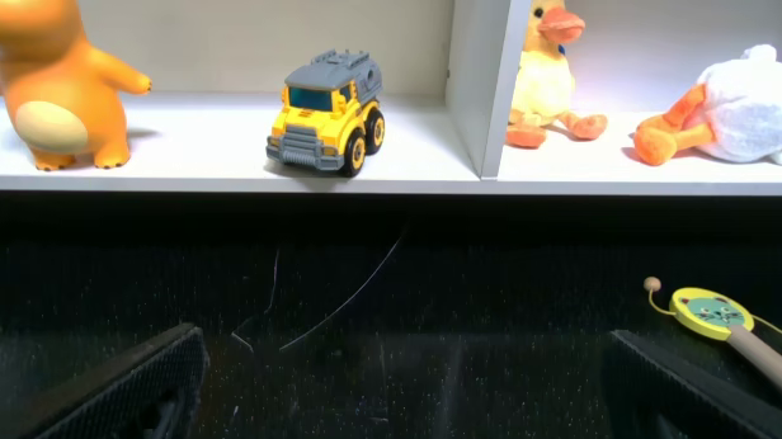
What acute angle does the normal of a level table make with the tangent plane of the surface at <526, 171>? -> 89°
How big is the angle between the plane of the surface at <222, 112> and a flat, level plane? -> 0°
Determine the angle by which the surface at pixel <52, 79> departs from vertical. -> 19°
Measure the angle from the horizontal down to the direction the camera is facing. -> 33°
